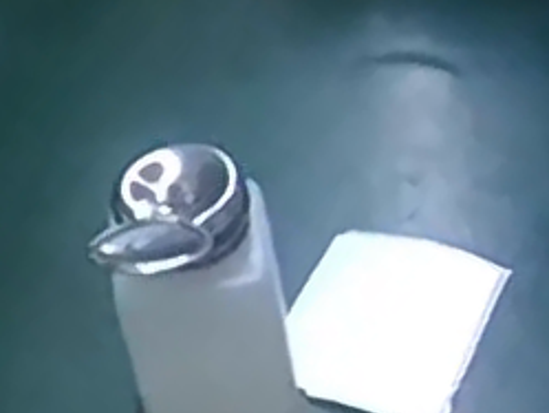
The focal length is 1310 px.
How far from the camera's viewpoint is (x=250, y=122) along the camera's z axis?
591 mm

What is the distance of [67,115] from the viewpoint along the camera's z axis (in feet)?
2.00

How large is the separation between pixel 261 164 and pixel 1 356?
139 millimetres

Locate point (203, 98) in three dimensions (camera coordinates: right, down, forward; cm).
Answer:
(-3.2, -4.9, 61.0)

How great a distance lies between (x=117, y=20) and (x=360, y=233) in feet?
0.71

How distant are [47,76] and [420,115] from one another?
18.0cm

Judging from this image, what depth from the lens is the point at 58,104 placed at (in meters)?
0.62

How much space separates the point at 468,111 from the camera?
1.914 feet

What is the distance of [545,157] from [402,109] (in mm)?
71

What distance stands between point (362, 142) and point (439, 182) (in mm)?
45

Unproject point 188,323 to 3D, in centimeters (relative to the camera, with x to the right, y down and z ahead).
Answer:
(-2.7, 3.6, 41.3)

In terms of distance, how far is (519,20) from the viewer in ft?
2.04

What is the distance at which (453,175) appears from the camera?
556 millimetres

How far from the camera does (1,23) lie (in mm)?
689

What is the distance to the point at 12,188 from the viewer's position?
1.880 feet

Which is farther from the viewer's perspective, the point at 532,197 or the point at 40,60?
the point at 40,60

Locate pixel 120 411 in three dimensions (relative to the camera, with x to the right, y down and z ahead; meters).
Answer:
(-0.054, 0.073, 0.469)

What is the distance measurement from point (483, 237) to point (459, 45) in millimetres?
117

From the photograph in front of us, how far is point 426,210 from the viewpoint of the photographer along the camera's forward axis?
0.54 metres
